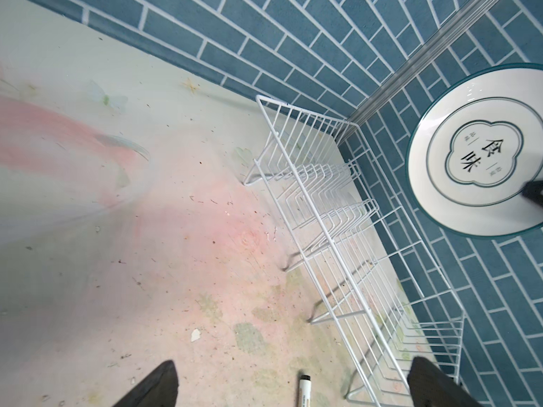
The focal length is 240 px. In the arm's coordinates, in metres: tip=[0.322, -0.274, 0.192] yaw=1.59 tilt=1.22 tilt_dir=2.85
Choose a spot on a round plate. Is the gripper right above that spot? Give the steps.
Round plate: at (512, 127)
Spot straight below the gripper: (152, 399)
Offset right in the image ≈ 0.203 m
Offset up in the image ≈ 0.218 m
Image right, in the arm's axes = (cos(yaw), sin(yaw)) = (cos(1.59), sin(1.59)) = (-0.019, 1.000)
Image up, in the arm's axes = (-sin(yaw), cos(yaw)) = (-1.000, -0.019)
Move = offset right × image right + offset up × image up = 0.203 × (-0.019, 1.000) + 0.218 × (-1.000, -0.019) = (-0.222, 0.199) m
New position = tip + move = (0.322, -0.274) + (-0.222, 0.199) = (0.100, -0.075) m
Length of the move = √((-0.222)² + 0.199²) = 0.298 m
Lined up (within 0.02 m)? 0.298 ≥ 0.02, so no
